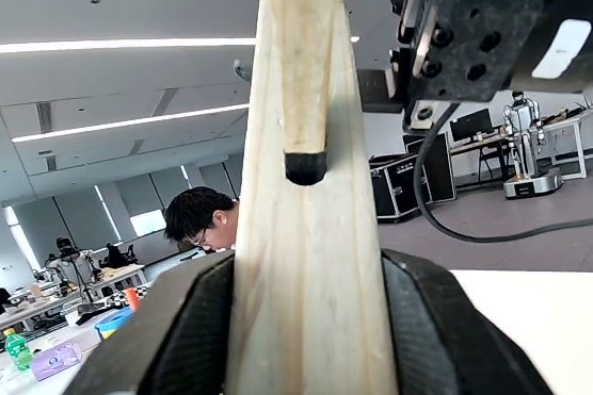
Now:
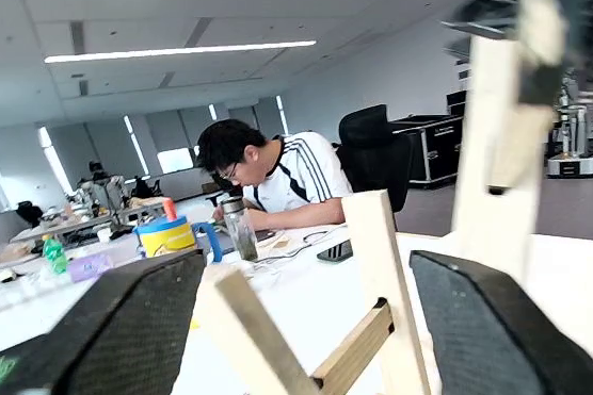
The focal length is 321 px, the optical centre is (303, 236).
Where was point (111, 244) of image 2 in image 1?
[79, 329]
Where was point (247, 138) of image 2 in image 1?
[215, 204]
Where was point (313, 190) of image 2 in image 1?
hidden
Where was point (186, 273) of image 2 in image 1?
on the gripper
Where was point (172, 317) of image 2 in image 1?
on the gripper
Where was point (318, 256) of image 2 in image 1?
hidden
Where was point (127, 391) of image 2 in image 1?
on the gripper
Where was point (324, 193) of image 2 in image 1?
hidden
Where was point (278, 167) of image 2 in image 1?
hidden
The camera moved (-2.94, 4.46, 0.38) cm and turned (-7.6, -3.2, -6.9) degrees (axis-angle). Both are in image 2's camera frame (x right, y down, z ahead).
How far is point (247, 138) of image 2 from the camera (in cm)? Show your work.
Same point in image 1: (215, 204)
Lens distortion: small
Without the rotation = (215, 204) rotated by (7.6, 3.2, 6.9) degrees = (239, 151)
Parallax in y = 151 - 138 = 13 px
Pixels from centre = 151 - 236 = -85 px
Depth = (focal length * move down - pixels from centre * move ahead) / parallax = (321 * 4.46 - (-85) * 0.38) / 13 = (1431.66 - (-32.3)) / 13 = 1463.96 / 13 = 112.6 cm
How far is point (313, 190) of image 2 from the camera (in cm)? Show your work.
Same point in image 1: hidden, so can't triangulate
Depth: about 109.9 cm
